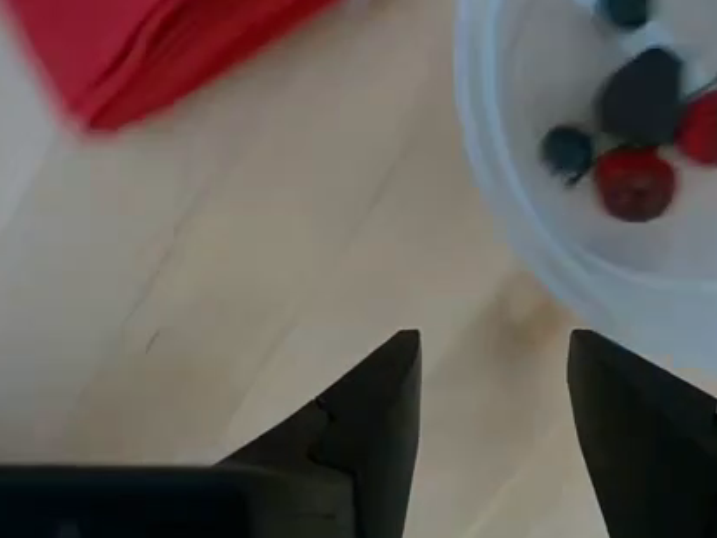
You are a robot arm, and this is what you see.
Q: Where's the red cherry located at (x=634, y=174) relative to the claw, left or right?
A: right
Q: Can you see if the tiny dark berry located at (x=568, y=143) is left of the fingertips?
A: no
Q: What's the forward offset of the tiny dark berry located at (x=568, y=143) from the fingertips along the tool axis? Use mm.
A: 74 mm
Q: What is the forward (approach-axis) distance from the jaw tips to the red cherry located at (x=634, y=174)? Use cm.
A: 6.6 cm
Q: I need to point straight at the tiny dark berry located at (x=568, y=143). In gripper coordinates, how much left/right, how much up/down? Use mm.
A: 32 mm right, 30 mm up
